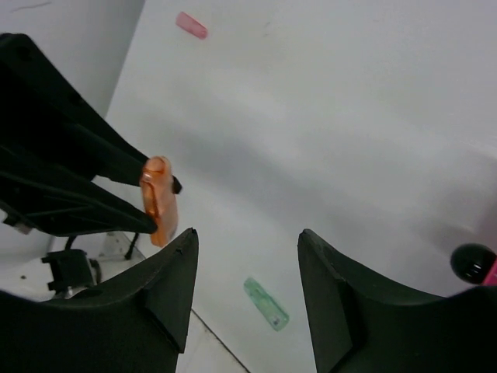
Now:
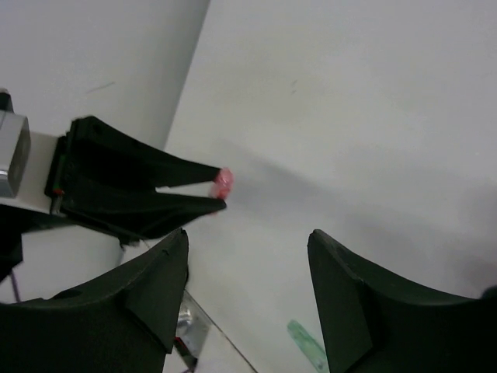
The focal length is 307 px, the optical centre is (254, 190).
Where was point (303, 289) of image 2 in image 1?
[262, 247]
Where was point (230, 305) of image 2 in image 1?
hidden
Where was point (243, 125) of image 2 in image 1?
[207, 69]
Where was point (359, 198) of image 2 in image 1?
[328, 155]
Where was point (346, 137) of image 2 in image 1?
[320, 90]
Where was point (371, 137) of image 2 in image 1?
[346, 91]
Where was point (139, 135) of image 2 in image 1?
[84, 73]
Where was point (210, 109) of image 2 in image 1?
[170, 49]
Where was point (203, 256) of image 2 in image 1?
hidden
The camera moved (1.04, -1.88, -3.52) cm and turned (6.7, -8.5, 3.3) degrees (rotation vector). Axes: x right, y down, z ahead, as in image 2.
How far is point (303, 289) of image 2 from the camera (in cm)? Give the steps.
Same point in image 1: (262, 247)
Lens distortion: small
With the camera's turn undone = (262, 247) rotated by (-6.7, 8.5, -3.3) degrees = (314, 284)
Shift in x = 314 − 303 = 11 px
Pixels from centre = 314 − 254 = 60 px
Depth = (focal length × move right − pixels from centre × move ahead) ÷ shift = (307 × 1.04 − 60 × (-3.52)) ÷ 11 = (319.28 − (-211.2)) ÷ 11 = 530.48 ÷ 11 = 48.2 cm
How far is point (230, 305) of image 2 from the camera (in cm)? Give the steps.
Same point in image 1: hidden, so can't triangulate
Estimated depth ≈ 57.8 cm
